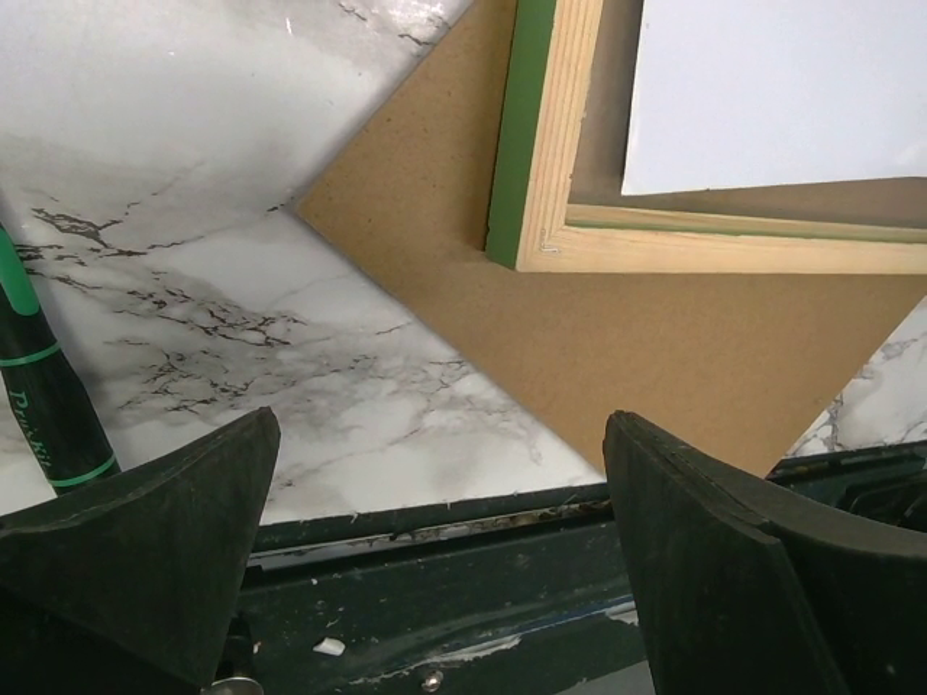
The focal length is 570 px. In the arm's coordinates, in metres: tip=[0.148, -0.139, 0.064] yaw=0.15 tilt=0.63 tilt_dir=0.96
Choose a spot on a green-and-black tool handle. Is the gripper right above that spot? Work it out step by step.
Green-and-black tool handle: at (36, 393)
Where the gripper would land: (376, 351)
Offset right in the picture ≈ -0.093 m
Offset up in the picture ≈ 0.012 m (measured parallel to the ground, though from here the point appears below the landing spot)
Picture right, in the arm's axes = (cos(yaw), sin(yaw)) = (cos(0.15), sin(0.15)) = (0.989, 0.149)
Picture up, in the arm's axes = (-sin(yaw), cos(yaw)) = (-0.149, 0.989)
Move = offset right * picture right + offset up * picture up = -0.093 * (0.989, 0.149) + 0.012 * (-0.149, 0.989) = (-0.094, -0.002) m
Goal = tip + move = (0.148, -0.139) + (-0.094, -0.002) = (0.054, -0.141) m
Length of the move = sqrt((-0.094)^2 + (-0.002)^2) = 0.094 m
Lined up (within 0.02 m)? 0.094 >= 0.02, so no
